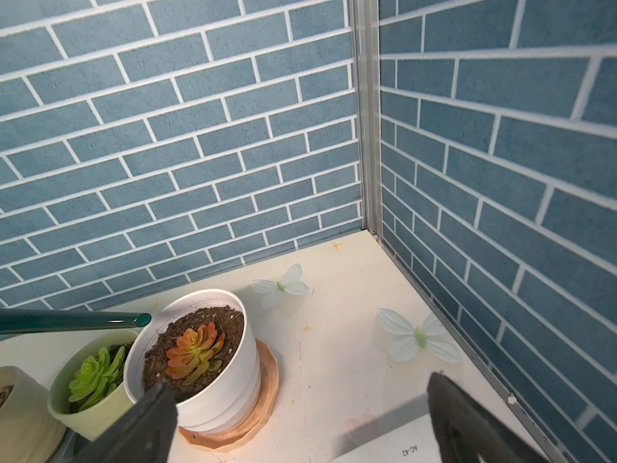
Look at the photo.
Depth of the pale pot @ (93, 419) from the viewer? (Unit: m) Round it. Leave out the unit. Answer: 0.26
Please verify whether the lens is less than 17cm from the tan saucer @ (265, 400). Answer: nope
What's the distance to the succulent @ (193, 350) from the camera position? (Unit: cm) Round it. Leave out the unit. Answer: 27
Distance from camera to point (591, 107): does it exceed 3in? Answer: yep
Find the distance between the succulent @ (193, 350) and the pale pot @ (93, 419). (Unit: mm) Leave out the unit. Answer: 124
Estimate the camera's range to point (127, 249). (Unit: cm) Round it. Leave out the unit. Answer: 49
